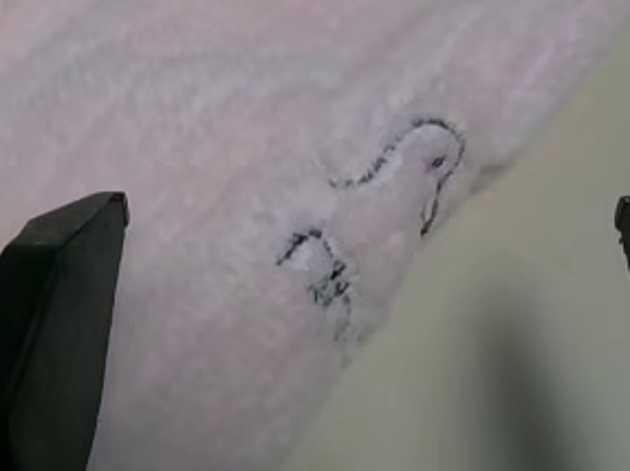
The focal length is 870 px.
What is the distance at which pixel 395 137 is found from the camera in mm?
158

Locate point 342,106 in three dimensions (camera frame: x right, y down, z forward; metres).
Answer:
(0.005, -0.024, 0.161)

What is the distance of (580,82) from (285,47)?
0.07m

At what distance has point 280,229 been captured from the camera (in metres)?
0.14

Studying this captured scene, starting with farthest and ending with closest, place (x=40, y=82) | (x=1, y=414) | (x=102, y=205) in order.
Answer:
(x=40, y=82) → (x=102, y=205) → (x=1, y=414)

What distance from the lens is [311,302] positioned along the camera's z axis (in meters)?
0.14

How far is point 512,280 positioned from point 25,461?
11.0cm

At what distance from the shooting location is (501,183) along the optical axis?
0.18 meters

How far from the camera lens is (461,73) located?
6.74 inches

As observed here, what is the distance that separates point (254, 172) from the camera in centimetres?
15.1

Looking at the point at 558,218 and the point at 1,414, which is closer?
the point at 1,414

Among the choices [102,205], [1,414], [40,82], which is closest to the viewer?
[1,414]

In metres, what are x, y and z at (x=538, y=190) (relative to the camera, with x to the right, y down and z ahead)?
(0.046, -0.010, 0.183)

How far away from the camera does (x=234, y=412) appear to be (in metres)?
0.14

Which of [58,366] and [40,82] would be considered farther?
[40,82]

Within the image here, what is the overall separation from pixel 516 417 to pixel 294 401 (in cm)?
4.1

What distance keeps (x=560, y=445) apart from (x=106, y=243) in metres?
0.09

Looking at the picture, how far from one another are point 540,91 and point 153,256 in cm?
8.7

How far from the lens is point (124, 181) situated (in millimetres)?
150

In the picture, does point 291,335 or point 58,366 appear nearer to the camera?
point 58,366

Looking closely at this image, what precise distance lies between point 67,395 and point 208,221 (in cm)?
5.3

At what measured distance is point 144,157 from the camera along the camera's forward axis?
0.15 meters

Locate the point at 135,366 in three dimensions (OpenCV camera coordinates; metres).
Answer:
(-0.027, 0.020, 0.134)
